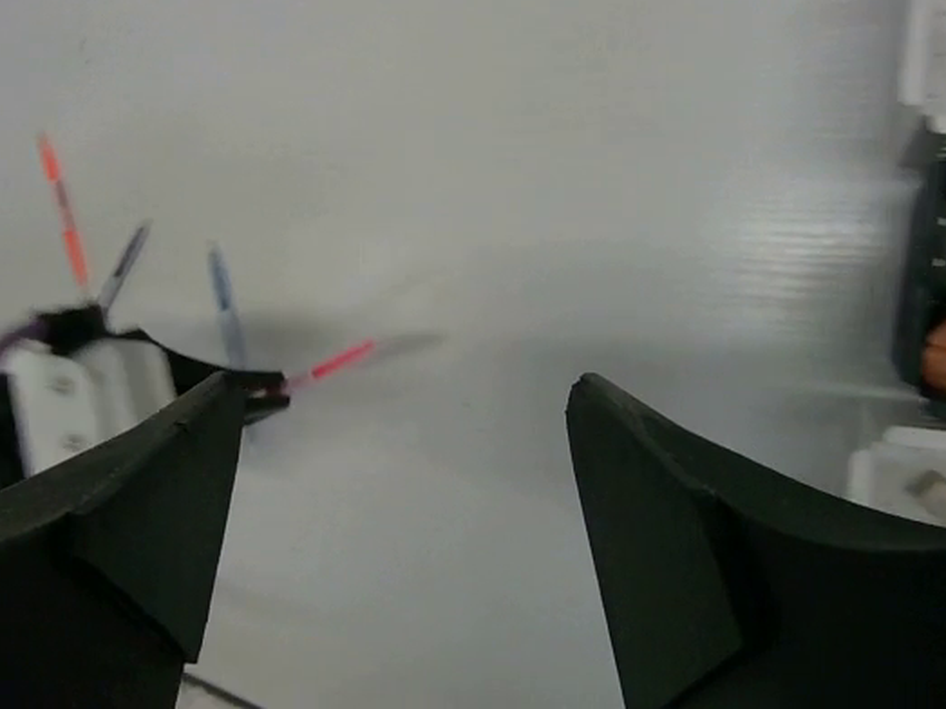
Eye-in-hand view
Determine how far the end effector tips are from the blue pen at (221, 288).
38.3 cm
